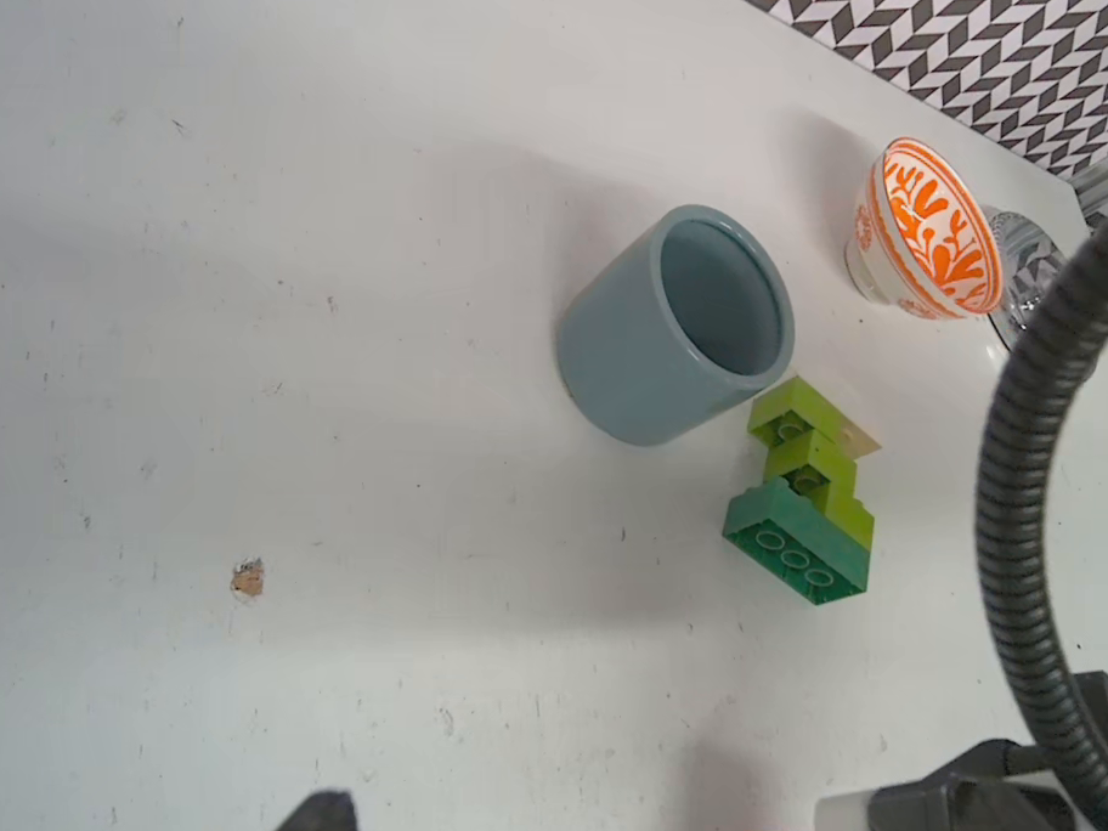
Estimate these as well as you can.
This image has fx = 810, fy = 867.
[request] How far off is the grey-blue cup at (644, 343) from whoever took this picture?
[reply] 31.4 cm
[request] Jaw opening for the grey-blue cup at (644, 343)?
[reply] 7.1 cm
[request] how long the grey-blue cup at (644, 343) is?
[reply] 10.3 cm
